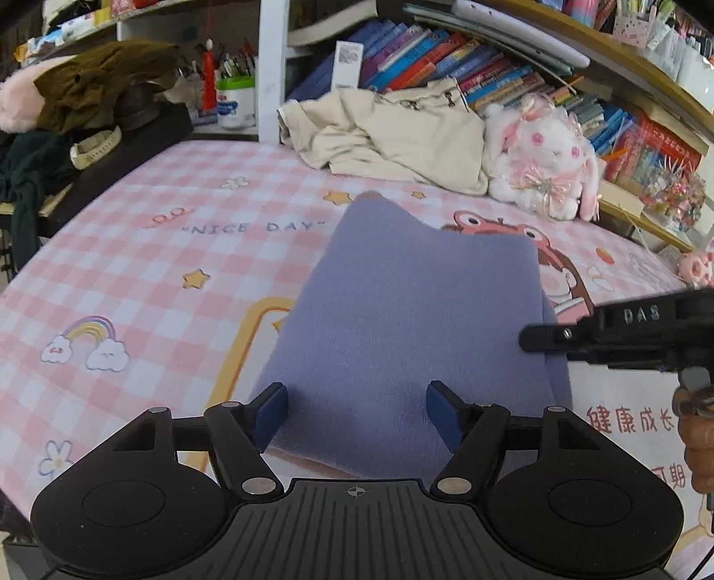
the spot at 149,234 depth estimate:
31 centimeters
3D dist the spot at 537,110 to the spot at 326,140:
31 centimeters
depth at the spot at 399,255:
23 centimeters
